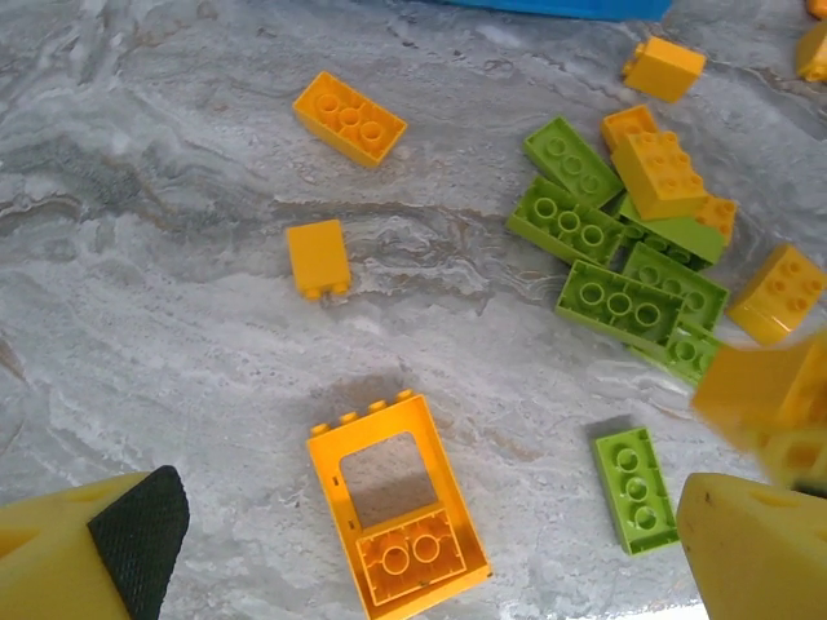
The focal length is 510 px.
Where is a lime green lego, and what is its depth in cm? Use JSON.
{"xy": [573, 231], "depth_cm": 29.9}
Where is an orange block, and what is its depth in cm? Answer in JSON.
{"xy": [779, 296], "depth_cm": 30.3}
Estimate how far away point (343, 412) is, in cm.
29.0
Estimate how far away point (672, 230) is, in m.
0.29
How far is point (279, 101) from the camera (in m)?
0.33
